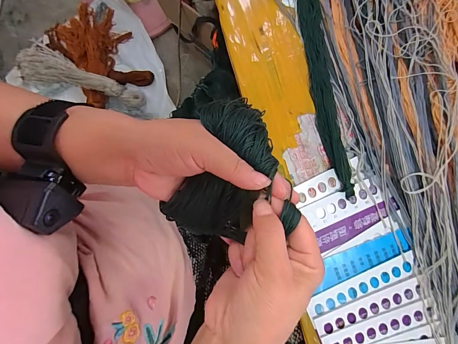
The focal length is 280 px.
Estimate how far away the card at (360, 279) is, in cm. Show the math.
Edges: (308, 306), (413, 261)
Real size ≈ 12.5 cm
Apparent size = √((413 - 308)² + (306 - 261)²) = 114 px
Depth = focal length · real size / apparent size = 280 · 12.5 / 114 = 30.7 cm
